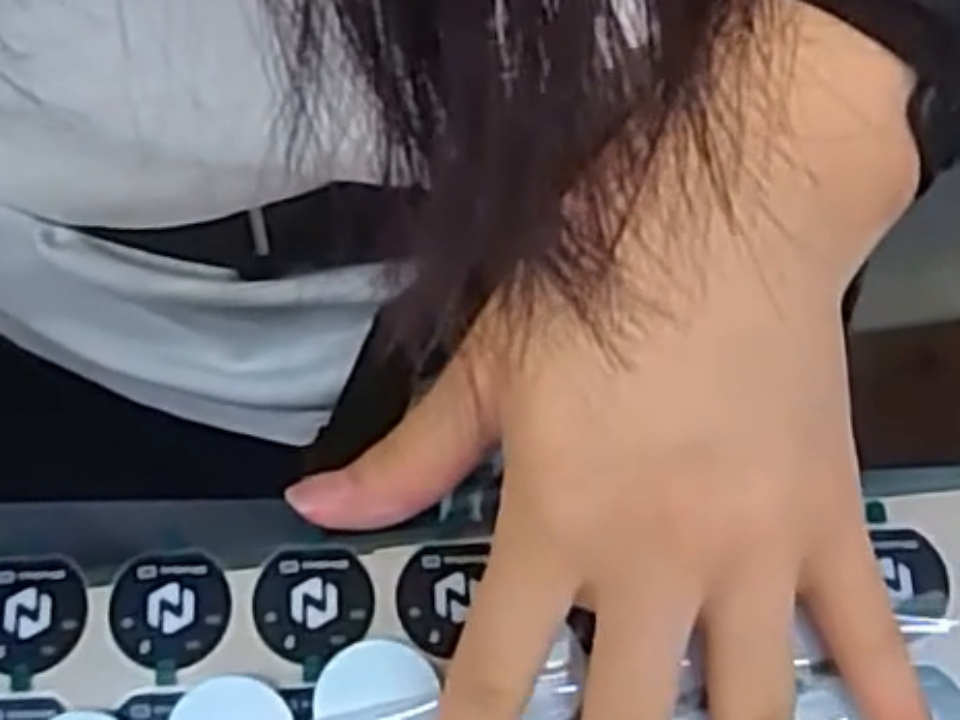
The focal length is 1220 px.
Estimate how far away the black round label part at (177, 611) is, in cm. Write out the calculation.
Edge pixels: (166, 556), (166, 681)
Actual span ≈ 2.5 cm
Span in pixels = 681 - 556 = 125 px
Depth = focal length × actual span / span in pixels = 1220 × 2.5 / 125 = 24.4 cm
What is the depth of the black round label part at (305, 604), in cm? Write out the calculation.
Edge pixels: (311, 549), (311, 676)
Actual span ≈ 2.6 cm
Span in pixels = 676 - 549 = 127 px
Depth = focal length × actual span / span in pixels = 1220 × 2.6 / 127 = 25.0 cm
